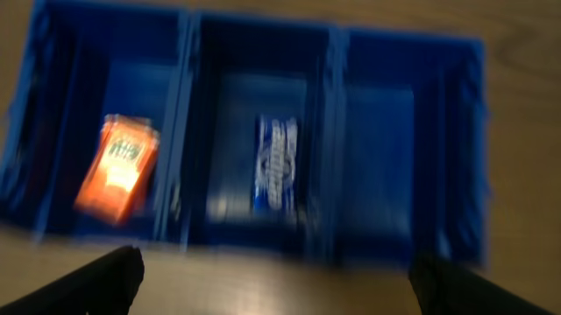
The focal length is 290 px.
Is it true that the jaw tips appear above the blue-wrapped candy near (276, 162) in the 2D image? no
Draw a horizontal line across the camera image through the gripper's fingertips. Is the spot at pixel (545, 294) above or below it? below
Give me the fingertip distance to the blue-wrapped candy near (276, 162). 12.9 cm
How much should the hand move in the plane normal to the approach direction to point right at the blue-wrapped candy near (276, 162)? 0.4 cm left / 3.4 cm down
